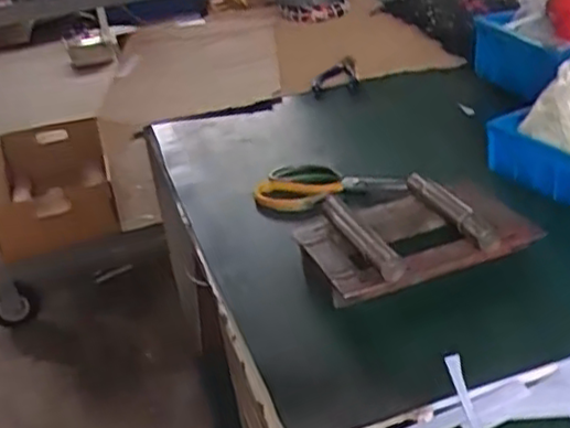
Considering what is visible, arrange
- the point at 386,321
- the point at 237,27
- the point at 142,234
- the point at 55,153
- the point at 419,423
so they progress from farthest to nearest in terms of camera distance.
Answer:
1. the point at 55,153
2. the point at 142,234
3. the point at 237,27
4. the point at 386,321
5. the point at 419,423

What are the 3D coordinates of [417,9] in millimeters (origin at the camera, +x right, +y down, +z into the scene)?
(268, -414, 1527)

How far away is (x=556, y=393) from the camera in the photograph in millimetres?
556

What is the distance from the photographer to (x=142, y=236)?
7.007ft

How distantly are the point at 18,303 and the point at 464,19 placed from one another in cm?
133.6

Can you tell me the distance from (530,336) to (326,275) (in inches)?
7.96

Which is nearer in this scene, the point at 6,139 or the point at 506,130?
the point at 506,130

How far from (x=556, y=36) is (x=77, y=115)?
1622 millimetres

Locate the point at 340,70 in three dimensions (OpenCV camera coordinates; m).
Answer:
(0.086, -0.224, 1.180)

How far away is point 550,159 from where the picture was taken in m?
0.789

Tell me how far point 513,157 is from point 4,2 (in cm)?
132.1

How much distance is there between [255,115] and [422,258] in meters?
0.503

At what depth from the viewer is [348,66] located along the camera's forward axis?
1167 millimetres

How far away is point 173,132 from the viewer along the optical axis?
1102 millimetres

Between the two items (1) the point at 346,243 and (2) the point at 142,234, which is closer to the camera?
(1) the point at 346,243

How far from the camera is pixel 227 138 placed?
1.072 meters

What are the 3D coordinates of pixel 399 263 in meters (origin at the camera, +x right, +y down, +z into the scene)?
(0.096, 0.041, 0.632)

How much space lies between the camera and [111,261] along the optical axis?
225.0 centimetres

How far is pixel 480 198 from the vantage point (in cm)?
73.6

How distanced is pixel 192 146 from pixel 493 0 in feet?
2.414

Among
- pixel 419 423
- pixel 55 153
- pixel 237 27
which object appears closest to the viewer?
pixel 419 423

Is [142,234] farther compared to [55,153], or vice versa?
[55,153]

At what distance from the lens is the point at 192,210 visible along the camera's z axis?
3.009 feet
